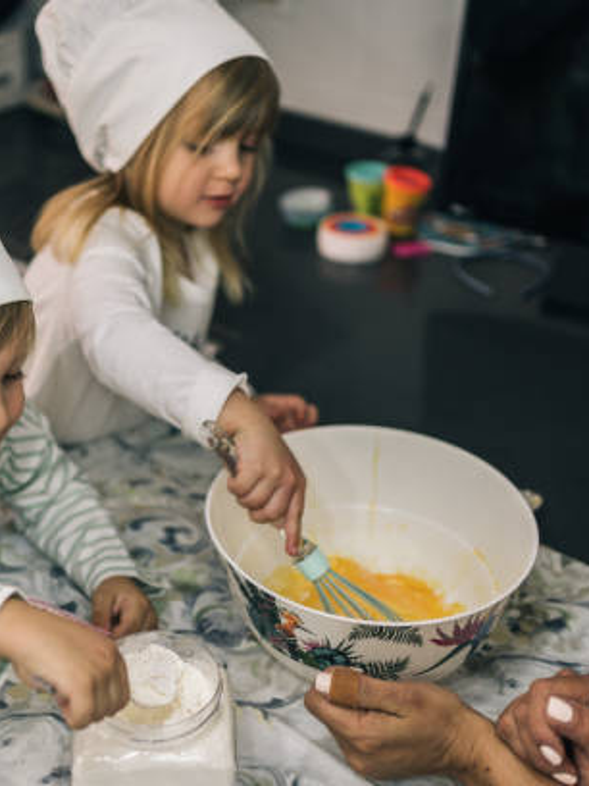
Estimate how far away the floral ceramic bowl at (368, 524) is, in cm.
92.9
